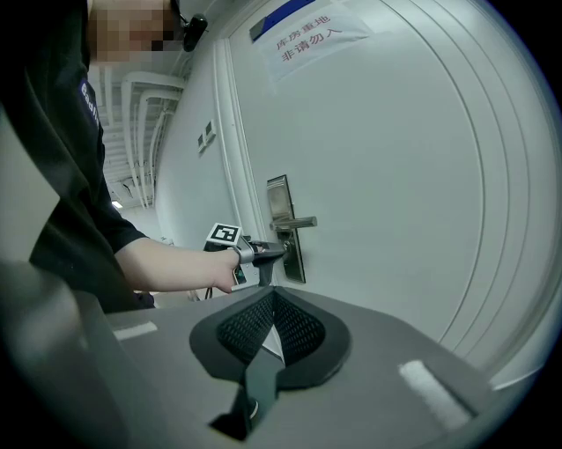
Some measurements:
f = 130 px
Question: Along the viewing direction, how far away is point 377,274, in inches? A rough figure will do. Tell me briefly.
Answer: In camera coordinates, point 377,274 has a depth of 10 inches.

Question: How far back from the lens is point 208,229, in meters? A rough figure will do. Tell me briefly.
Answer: Point 208,229 appears at a camera distance of 0.76 meters.

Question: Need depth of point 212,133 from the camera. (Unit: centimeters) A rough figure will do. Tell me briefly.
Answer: Point 212,133 is at a depth of 49 centimeters.

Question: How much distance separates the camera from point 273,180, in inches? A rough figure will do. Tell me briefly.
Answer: The distance between the lens and point 273,180 is 15 inches.

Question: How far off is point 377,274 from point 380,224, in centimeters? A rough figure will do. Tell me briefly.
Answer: The distance separating point 380,224 and point 377,274 is roughly 12 centimeters.

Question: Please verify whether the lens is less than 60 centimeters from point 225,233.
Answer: yes

